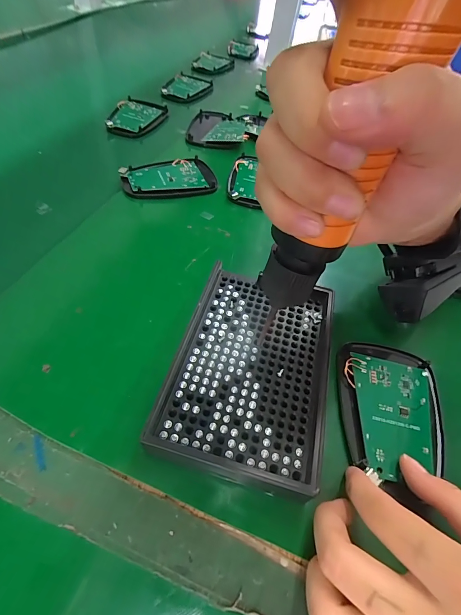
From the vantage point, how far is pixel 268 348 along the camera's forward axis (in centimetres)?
20.9

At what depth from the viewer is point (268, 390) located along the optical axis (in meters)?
0.191

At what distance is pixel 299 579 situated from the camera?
0.149 meters

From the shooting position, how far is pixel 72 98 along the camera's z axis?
74.5 centimetres

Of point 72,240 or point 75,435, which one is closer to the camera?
point 75,435

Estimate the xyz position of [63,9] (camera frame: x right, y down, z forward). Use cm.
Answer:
(-36.3, -64.8, 69.6)

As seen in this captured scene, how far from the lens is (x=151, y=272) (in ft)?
0.851

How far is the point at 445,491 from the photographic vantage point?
0.157m

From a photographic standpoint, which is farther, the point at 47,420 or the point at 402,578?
the point at 47,420

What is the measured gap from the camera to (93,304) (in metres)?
0.237

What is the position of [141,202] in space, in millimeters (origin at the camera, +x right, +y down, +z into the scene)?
(-88, -104, 317)

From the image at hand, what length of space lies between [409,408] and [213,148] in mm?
354

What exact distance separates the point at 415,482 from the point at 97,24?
0.970 m

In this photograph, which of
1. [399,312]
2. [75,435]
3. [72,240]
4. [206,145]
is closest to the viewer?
[75,435]

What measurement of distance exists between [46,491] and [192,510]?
0.074m

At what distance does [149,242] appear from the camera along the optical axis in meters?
0.283

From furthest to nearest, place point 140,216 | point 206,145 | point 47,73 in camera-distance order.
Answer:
point 47,73, point 206,145, point 140,216

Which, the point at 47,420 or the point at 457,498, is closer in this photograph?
the point at 457,498

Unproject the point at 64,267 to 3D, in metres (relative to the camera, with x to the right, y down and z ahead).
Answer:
(-0.132, -0.032, 0.255)

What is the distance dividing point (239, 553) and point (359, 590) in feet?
0.184

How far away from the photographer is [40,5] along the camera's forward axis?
702mm

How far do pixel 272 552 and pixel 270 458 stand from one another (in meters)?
0.042

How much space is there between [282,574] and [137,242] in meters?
0.249
